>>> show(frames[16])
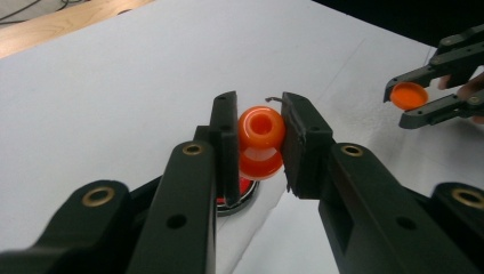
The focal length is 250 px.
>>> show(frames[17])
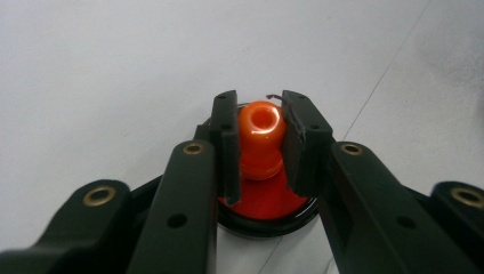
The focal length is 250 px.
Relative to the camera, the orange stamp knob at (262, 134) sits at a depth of 9.7 cm.
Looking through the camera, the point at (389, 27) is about 20.2 cm away.
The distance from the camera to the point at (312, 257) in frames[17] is 10.6 cm.
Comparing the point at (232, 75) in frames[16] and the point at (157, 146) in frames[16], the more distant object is the point at (232, 75) in frames[16].
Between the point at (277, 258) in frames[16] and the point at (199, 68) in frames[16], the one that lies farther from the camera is the point at (199, 68) in frames[16].
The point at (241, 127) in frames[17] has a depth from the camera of 9.9 cm.
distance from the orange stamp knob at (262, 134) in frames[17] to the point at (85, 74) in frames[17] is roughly 12.0 cm
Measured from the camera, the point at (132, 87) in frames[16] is 26.1 cm away.
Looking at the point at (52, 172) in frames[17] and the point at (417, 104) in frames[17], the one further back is the point at (417, 104) in frames[17].
